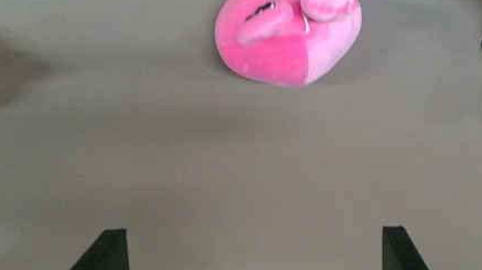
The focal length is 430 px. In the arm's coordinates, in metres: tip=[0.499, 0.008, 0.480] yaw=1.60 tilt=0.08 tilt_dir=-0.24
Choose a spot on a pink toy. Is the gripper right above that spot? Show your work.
Pink toy: at (289, 22)
Where the gripper would land: (278, 69)
Gap right in the image ≈ 0.015 m
Gap up in the image ≈ 0.058 m
Image right, in the arm's axes = (cos(yaw), sin(yaw)) = (cos(1.60), sin(1.60)) = (-0.029, 1.000)
Image up, in the arm's axes = (-sin(yaw), cos(yaw)) = (-1.000, -0.029)
Move = gap right · image right + gap up · image up = 0.015 · (-0.029, 1.000) + 0.058 · (-1.000, -0.029) = (-0.058, 0.013) m
Target = tip + move = (0.499, 0.008) + (-0.058, 0.013) = (0.441, 0.021) m
Length of the move = √((-0.058)² + 0.013²) = 0.059 m
Lined up (within 0.02 m)? 0.059 ≥ 0.02, so no
